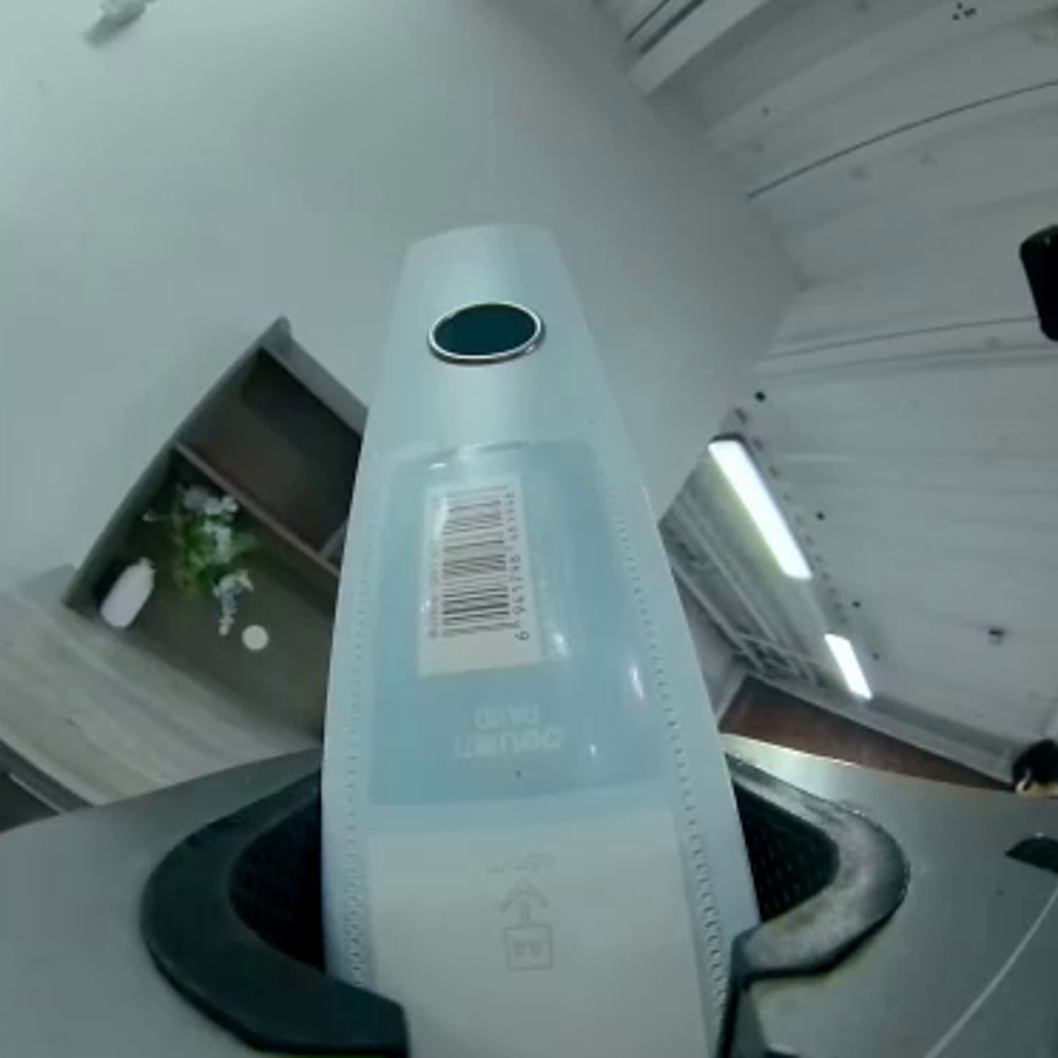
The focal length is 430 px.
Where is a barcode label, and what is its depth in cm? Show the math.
Location: (473, 578)
Edges: (421, 582), (528, 570)
Size in the image = sqrt((528 - 421)^2 + (582 - 570)^2) = 108 px
True size ≈ 2.3 cm
Distance from the camera = focal length * true size / size in the image = 430 * 2.3 / 108 = 9.2 cm
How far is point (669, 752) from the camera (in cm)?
6.7
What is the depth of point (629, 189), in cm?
104.2
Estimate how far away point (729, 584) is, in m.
3.889
